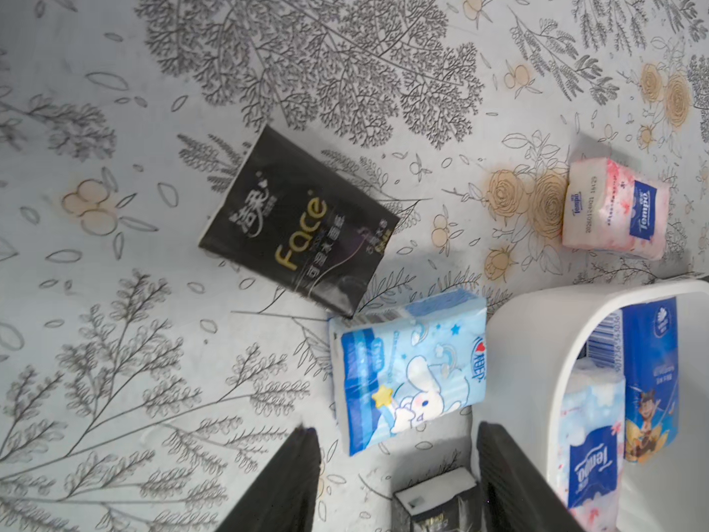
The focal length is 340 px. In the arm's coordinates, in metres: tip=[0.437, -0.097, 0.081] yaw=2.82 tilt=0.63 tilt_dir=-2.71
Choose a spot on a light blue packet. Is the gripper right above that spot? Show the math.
Light blue packet: pixel (405, 367)
Where the gripper would land: (339, 378)
Gap right in the image ≈ 0.027 m
Gap up in the image ≈ 0.001 m
Image right, in the arm's axes = (cos(yaw), sin(yaw)) = (cos(2.82), sin(2.82)) = (-0.949, 0.316)
Image up, in the arm's axes = (-sin(yaw), cos(yaw)) = (-0.316, -0.949)
Move = gap right * image right + gap up * image up = 0.027 * (-0.949, 0.316) + 0.001 * (-0.316, -0.949) = (-0.026, 0.008) m
Goal = tip + move = (0.437, -0.097) + (-0.026, 0.008) = (0.411, -0.089) m
Distance to move = sqrt((-0.026)^2 + 0.008^2) = 0.027 m
Lined up (within 0.02 m)? 0.027 >= 0.02, so no
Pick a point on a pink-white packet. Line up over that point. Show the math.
Pink-white packet: pixel (612, 212)
Where the gripper would land: (339, 378)
Gap right in the image ≈ 0.169 m
Gap up in the image ≈ 0.065 m
Image right, in the arm's axes = (cos(yaw), sin(yaw)) = (cos(2.82), sin(2.82)) = (-0.949, 0.316)
Image up, in the arm's axes = (-sin(yaw), cos(yaw)) = (-0.316, -0.949)
Move = gap right * image right + gap up * image up = 0.169 * (-0.949, 0.316) + 0.065 * (-0.316, -0.949) = (-0.181, -0.008) m
Goal = tip + move = (0.437, -0.097) + (-0.181, -0.008) = (0.256, -0.105) m
Distance to move = sqrt((-0.181)^2 + (-0.008)^2) = 0.181 m
Already lined up (within 0.02 m)? 0.181 >= 0.02, so no
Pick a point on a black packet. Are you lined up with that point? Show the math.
Black packet: pixel (296, 223)
Where the gripper would land: (339, 378)
Gap right in the image ≈ -0.016 m
Gap up in the image ≈ 0.058 m
Image right, in the arm's axes = (cos(yaw), sin(yaw)) = (cos(2.82), sin(2.82)) = (-0.949, 0.316)
Image up, in the arm's axes = (-sin(yaw), cos(yaw)) = (-0.316, -0.949)
Move = gap right * image right + gap up * image up = -0.016 * (-0.949, 0.316) + 0.058 * (-0.316, -0.949) = (-0.003, -0.060) m
Goal = tip + move = (0.437, -0.097) + (-0.003, -0.060) = (0.434, -0.157) m
Distance to move = sqrt((-0.003)^2 + (-0.060)^2) = 0.060 m
Lined up (within 0.02 m)? 0.060 >= 0.02, so no
